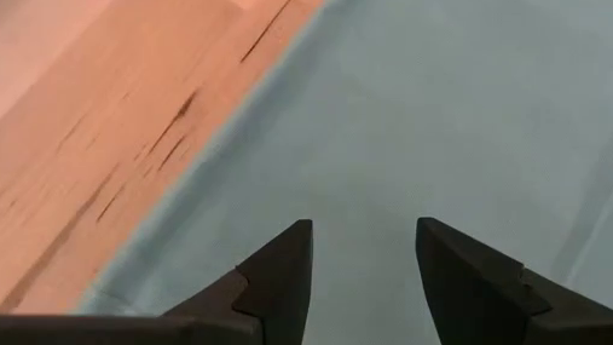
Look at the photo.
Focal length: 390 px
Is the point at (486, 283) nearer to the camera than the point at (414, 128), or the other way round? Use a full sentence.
Weighing the point at (414, 128) against the point at (486, 283) for camera distance, the nearer is the point at (486, 283).
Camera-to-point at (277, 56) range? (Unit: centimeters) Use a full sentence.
The point at (277, 56) lies at roughly 14.6cm from the camera.
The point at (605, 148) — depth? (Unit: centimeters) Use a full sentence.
In camera coordinates, the point at (605, 148) has a depth of 13.5cm.
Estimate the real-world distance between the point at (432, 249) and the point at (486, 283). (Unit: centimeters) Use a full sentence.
The point at (432, 249) and the point at (486, 283) are 2.5cm apart.
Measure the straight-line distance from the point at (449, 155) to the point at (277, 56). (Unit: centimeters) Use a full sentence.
distance from the point at (449, 155) to the point at (277, 56) is roughly 7.2cm
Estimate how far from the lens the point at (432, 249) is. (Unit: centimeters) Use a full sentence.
From the viewpoint of this photo, the point at (432, 249) is 9.2cm away.
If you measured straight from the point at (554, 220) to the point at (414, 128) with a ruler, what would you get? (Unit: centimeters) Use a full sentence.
As the crow flies, the point at (554, 220) to the point at (414, 128) is 5.8cm.
